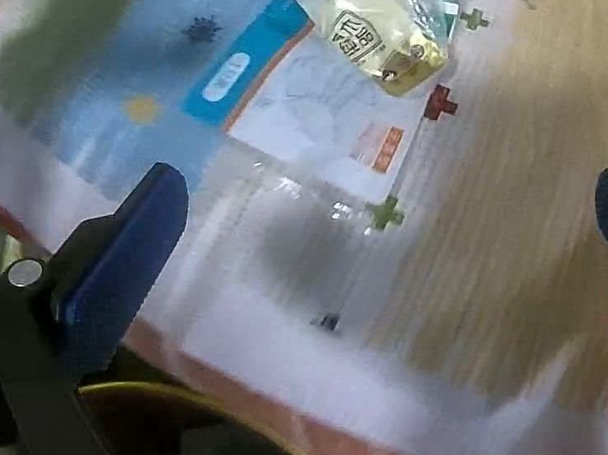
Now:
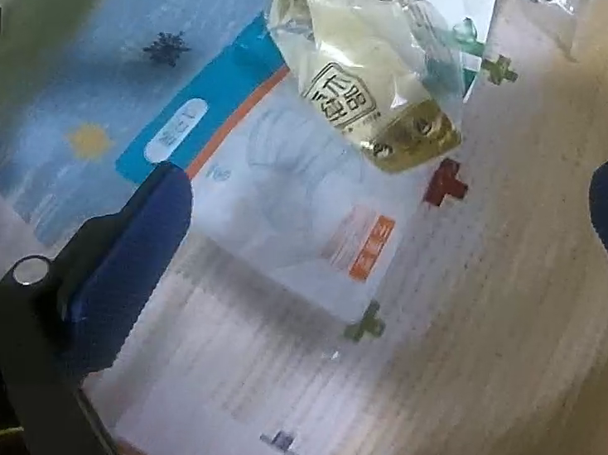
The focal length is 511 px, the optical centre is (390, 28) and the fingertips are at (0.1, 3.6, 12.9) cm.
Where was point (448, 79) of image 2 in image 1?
[434, 22]
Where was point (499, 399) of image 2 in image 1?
[503, 271]
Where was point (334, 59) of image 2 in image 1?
[346, 8]
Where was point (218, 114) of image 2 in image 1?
[258, 63]
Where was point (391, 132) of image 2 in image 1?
[394, 60]
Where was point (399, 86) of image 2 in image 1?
[397, 22]
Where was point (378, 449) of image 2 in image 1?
[410, 319]
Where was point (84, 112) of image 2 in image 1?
[134, 85]
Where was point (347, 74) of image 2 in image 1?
[358, 18]
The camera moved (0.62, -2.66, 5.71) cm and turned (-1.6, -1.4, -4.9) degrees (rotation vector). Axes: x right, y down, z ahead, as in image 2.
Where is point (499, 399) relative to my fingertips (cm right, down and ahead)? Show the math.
Match in image 1: (503, 271)
Lens distortion: too large to triangulate
Estimated depth: about 13.6 cm
Right of the camera: about 3.7 cm
Down from the camera: about 12.6 cm
Offset = (right, down, depth) - fingertips = (3.7, 12.6, 13.6) - (0.1, 3.6, 12.9) = (3.6, 9.0, 0.7) cm
Between the fingers? no
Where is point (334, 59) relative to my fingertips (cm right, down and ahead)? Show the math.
Match in image 1: (346, 8)
Lens distortion: small
Corrected for the turn = (346, 8) rotated by (1.6, 1.4, 4.9) degrees = (361, -9)
Disparity in y = -9 - 59 = -68 px
Pixels from centre = -9 - 28 = -37 px
Depth = (focal length * move down - pixels from centre * move ahead) / disparity = (511 * (-2.66) - (-37) * 5.71) / (-68) = (-1359.26 - (-211.27)) / (-68) = -1147.99 / (-68) = 16.9 cm
Right of the camera = (x - centre x) * depth / focal length = (334 - 390) * 16.9 / 511 = -1.9 cm
Down from the camera = (y - centre y) * depth / focal length = (59 - 28) * 16.9 / 511 = 1.0 cm
Offset = (right, down, depth) - fingertips = (-1.9, 1.0, 16.9) - (0.1, 3.6, 12.9) = (-2.0, -2.6, 4.0) cm
Between the fingers? no
